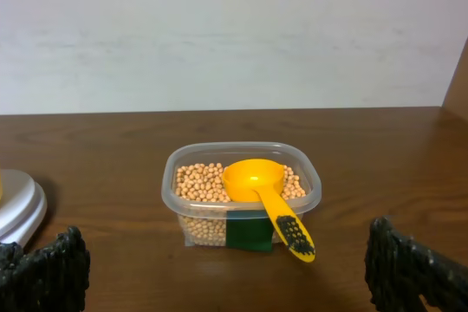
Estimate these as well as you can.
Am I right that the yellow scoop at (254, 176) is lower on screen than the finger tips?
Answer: No.
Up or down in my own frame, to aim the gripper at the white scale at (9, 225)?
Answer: Down.
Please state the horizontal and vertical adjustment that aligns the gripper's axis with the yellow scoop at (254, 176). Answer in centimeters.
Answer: Right 3.7 centimeters, down 8.3 centimeters.
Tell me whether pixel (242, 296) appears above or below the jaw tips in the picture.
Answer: Below.
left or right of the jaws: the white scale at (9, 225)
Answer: Left.
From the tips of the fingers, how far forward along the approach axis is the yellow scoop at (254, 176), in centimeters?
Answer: 20.6 centimeters.
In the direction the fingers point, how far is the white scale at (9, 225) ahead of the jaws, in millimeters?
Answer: 156 millimeters.
